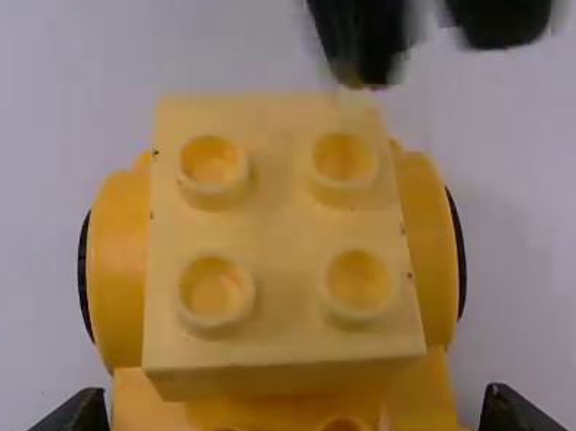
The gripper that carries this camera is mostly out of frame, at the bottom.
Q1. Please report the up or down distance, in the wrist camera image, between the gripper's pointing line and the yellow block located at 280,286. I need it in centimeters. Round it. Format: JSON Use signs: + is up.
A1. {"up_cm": 3}

